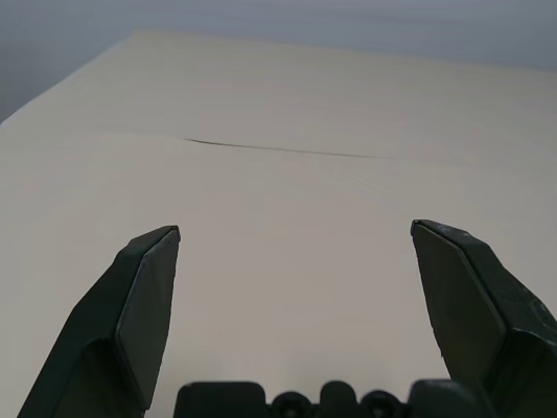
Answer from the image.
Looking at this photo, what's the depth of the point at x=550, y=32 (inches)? 35.5 in
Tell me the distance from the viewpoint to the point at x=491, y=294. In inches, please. 3.3 in
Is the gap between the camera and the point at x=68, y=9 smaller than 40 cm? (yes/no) No
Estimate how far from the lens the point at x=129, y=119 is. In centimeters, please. 45.1 cm
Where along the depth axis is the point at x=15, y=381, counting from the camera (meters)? 0.170 m
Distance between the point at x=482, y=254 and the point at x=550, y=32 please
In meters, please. 1.039 m
